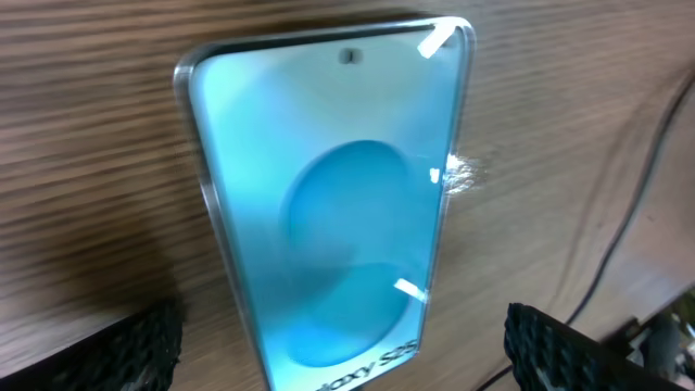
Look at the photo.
Along the gripper's forward direction, how far do the fingertips have left to the phone? Roughly is fine. Don't use digits.
=> Twelve millimetres.
Please state the horizontal and vertical adjustment that aligns the gripper's axis with the phone. Roughly is fine. Don't use digits.
=> Five millimetres left; fifty-five millimetres up.
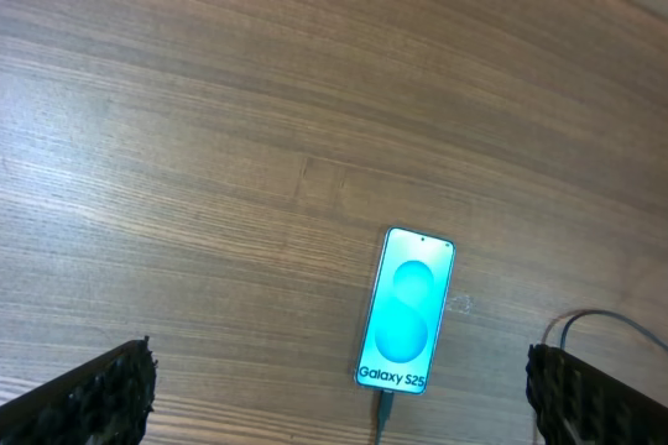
Along the gripper's forward direction, how far do the fingertips have left to the phone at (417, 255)? Roughly is fine. Don't use digits.
=> Two hundred fifty-four millimetres.
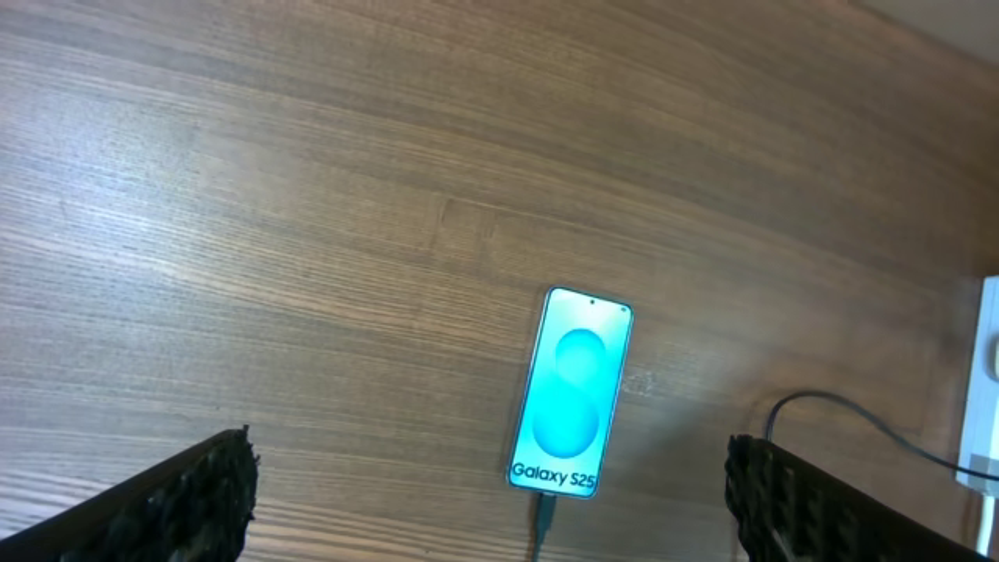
Along the gripper's forward direction, how far do the fingertips have left to the phone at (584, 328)? Roughly is fine. Don't use digits.
=> Two hundred fifty-one millimetres.
